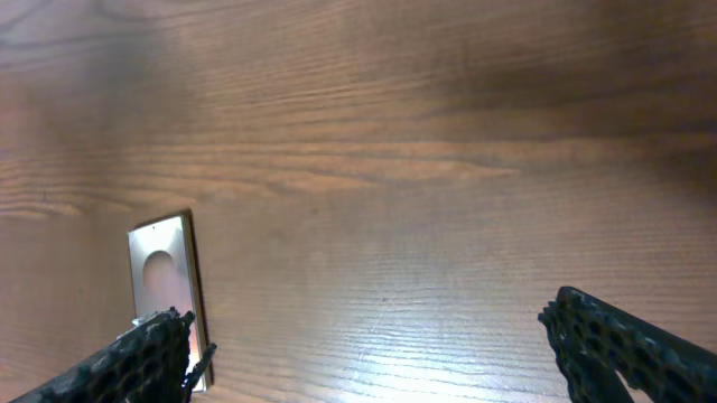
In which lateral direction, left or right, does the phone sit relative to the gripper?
My answer: left.
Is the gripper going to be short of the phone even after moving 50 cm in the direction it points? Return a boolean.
false
